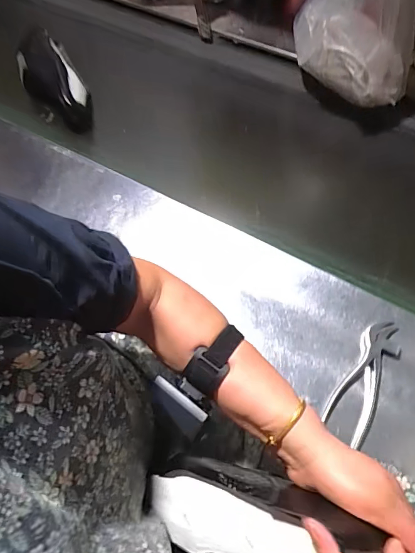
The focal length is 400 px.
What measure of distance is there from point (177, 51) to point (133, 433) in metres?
0.845

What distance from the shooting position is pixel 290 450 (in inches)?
13.49

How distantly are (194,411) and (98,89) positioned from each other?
34.43 inches

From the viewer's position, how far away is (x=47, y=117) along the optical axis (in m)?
0.834

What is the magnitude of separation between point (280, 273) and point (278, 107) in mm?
408

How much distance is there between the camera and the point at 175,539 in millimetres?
398

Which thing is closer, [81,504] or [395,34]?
[81,504]

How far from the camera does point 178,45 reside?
960mm

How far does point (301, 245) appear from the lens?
2.205 ft

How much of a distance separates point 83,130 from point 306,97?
468mm

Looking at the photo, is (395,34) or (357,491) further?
(395,34)

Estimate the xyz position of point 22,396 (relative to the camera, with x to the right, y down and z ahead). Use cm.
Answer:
(-12.2, 7.9, 26.2)

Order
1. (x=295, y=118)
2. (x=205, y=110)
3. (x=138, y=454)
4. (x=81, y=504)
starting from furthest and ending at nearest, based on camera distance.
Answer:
(x=205, y=110), (x=295, y=118), (x=138, y=454), (x=81, y=504)

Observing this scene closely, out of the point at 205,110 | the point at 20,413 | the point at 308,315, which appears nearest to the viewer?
the point at 20,413

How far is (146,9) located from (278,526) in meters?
1.119

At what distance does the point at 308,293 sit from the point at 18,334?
0.452 meters

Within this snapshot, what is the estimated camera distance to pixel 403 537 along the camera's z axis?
0.294m

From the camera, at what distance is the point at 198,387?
1.248 feet

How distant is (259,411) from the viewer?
0.351 metres

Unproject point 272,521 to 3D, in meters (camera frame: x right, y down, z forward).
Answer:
(0.054, 0.204, 0.330)

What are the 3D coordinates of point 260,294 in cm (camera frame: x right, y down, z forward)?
(8.2, 2.8, 61.4)

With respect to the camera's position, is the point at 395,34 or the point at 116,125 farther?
the point at 116,125

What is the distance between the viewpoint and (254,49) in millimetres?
914
